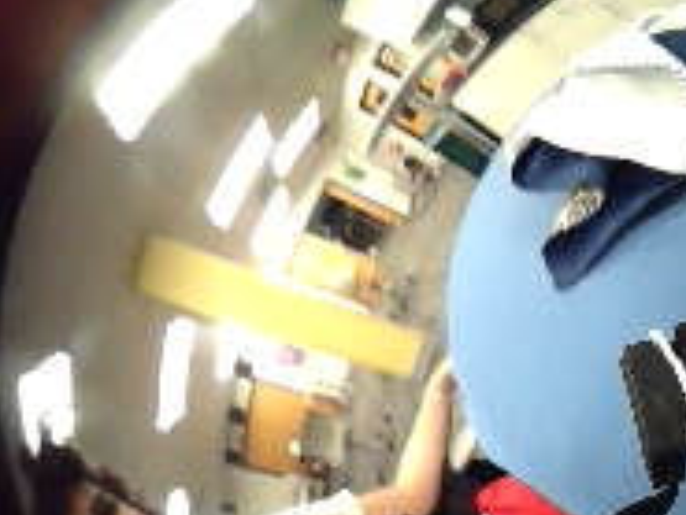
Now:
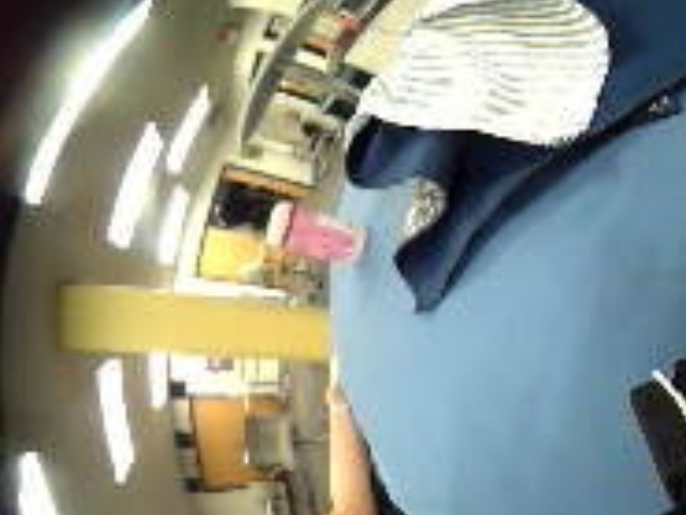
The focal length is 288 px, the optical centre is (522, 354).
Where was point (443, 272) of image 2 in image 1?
[583, 260]
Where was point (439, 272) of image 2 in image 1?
[580, 260]
